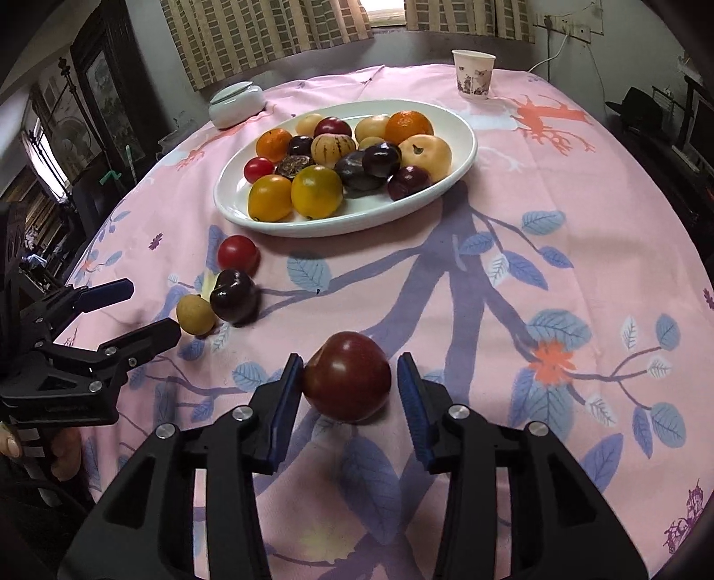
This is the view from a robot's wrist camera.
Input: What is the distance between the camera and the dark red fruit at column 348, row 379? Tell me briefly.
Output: The camera is 4.2 in from the dark red fruit at column 348, row 379.
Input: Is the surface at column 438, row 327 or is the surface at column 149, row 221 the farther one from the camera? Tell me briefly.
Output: The surface at column 149, row 221 is the farther one.
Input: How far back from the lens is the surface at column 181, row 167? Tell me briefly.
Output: The depth is 16.2 in.
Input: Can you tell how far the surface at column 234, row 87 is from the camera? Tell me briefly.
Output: It's about 17.7 in away.
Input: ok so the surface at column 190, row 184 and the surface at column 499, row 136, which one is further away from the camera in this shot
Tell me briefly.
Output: The surface at column 190, row 184 is the more distant one.
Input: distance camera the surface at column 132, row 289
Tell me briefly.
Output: Roughly 7.2 in from the viewpoint.
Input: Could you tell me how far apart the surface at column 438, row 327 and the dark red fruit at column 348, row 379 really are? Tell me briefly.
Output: I get 2.4 in.
